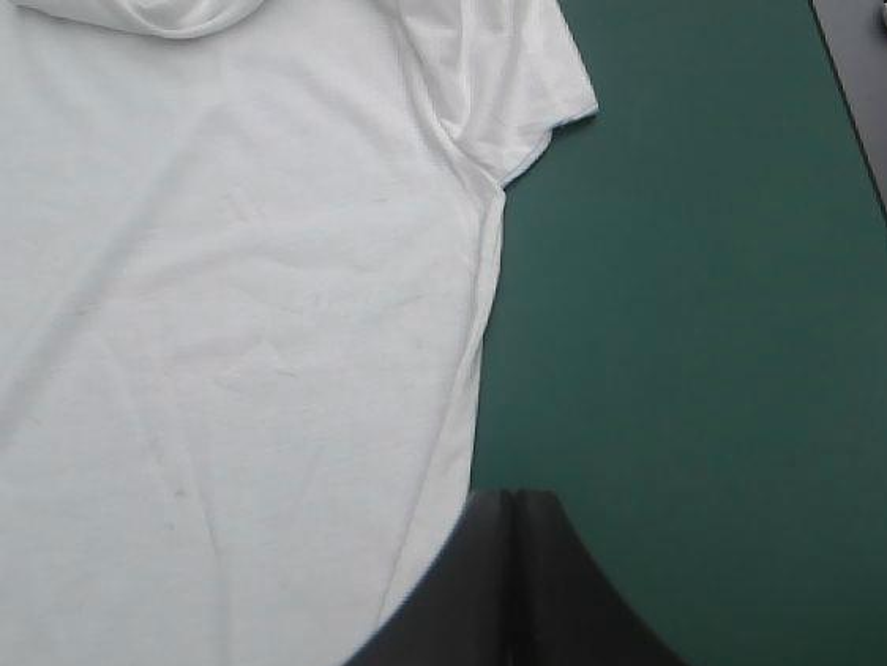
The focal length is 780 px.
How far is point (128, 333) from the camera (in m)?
0.364
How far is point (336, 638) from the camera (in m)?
0.339
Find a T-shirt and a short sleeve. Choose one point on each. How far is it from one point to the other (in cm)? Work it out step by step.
T-shirt: pixel (250, 212), depth ≈ 37.7 cm
Short sleeve: pixel (507, 79), depth ≈ 38.9 cm
Gap across the image ≈ 14.1 cm
Depth gap = 38.9 - 37.7 = 1.2 cm
Straight-line distance = √(gap across the image² + depth gap²) = √(14.1² + 1.2²) = 14.2 cm
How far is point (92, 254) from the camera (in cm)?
37.1
